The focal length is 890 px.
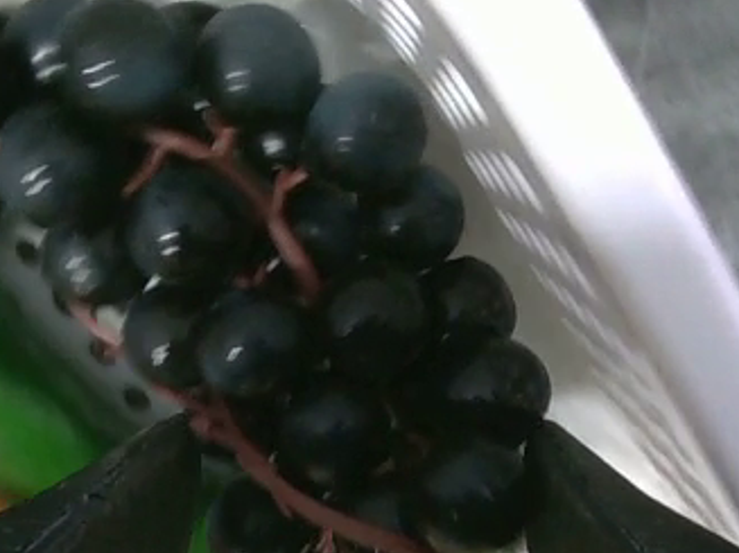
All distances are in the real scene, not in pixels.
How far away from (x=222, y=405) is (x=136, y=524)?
3.4 centimetres

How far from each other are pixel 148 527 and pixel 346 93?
0.068 meters

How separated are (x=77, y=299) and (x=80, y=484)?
4.4 centimetres

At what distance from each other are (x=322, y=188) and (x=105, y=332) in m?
0.049

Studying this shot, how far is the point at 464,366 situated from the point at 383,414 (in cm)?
1.5

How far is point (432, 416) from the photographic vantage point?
0.134 meters

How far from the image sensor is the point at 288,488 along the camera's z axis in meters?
0.139

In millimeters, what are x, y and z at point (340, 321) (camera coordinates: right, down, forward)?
(-4, 7, 135)

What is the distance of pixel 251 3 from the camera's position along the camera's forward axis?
0.146m

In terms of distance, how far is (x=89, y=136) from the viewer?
12.9 cm

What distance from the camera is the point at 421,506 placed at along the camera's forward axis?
0.127 meters

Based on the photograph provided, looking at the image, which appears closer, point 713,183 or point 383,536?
point 383,536

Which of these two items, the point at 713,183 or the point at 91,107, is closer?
the point at 91,107

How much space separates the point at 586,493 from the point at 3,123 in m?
0.098

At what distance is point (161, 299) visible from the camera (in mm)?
144

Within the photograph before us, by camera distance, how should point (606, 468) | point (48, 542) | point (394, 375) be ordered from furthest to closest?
point (394, 375) → point (606, 468) → point (48, 542)

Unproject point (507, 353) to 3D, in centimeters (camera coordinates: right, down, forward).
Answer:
(2.1, 1.2, 13.4)

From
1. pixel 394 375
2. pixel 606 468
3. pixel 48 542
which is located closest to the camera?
pixel 48 542

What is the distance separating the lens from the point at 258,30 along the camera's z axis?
0.422 feet

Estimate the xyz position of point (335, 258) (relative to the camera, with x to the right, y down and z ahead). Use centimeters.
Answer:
(-0.5, -0.3, 14.0)

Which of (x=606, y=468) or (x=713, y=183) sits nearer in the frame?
(x=606, y=468)

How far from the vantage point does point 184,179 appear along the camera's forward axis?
5.28 inches

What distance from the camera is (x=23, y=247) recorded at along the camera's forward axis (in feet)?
0.536
